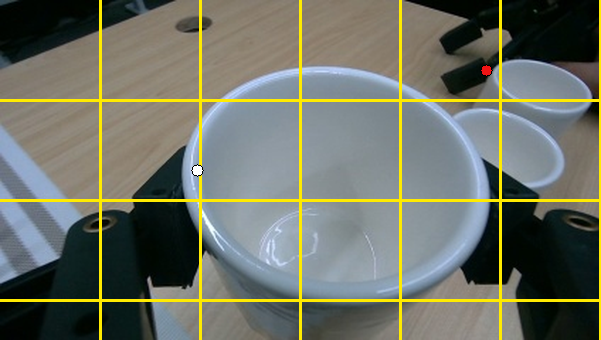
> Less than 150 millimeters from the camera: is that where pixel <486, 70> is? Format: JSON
{"estimate": false}
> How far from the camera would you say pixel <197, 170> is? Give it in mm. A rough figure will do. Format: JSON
{"estimate_mm": 77}
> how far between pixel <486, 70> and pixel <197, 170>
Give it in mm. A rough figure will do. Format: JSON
{"estimate_mm": 303}
